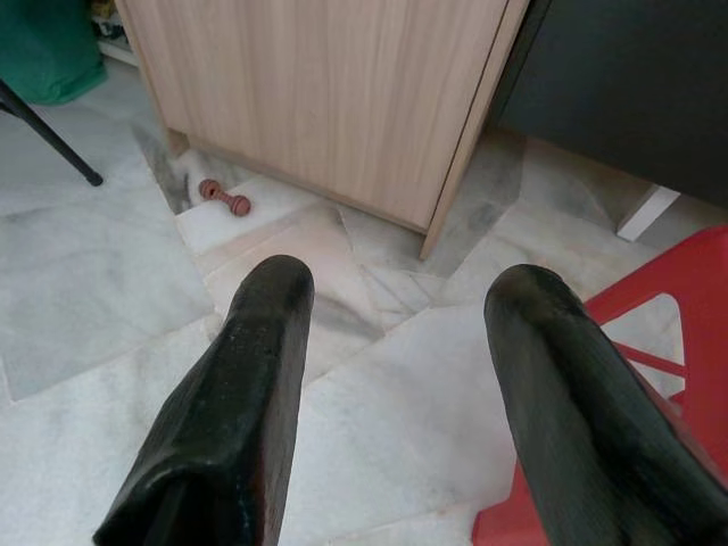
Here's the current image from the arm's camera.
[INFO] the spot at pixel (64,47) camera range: 99 cm.
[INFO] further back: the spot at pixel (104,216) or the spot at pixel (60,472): The spot at pixel (104,216).
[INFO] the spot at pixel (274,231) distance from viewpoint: 91 cm.
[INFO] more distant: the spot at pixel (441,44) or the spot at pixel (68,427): The spot at pixel (68,427).
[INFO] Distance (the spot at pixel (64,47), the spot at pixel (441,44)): 88 cm.
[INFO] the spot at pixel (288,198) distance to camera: 96 cm.
